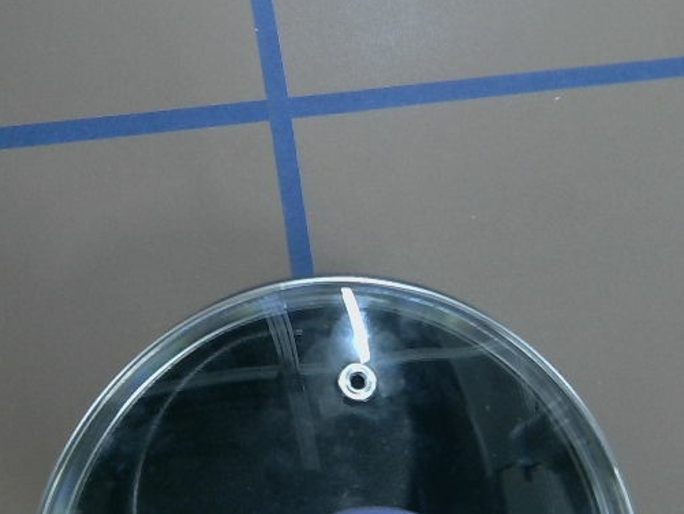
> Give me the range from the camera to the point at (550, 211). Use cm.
Around 30.1 centimeters.
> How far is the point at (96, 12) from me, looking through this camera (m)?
Around 0.281 meters.
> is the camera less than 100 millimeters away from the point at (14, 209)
No.
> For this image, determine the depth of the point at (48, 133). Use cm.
Around 27.1 centimeters.
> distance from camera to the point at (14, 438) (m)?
Around 0.254 meters.
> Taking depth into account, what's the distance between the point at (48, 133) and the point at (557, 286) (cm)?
Around 23.9 centimeters.
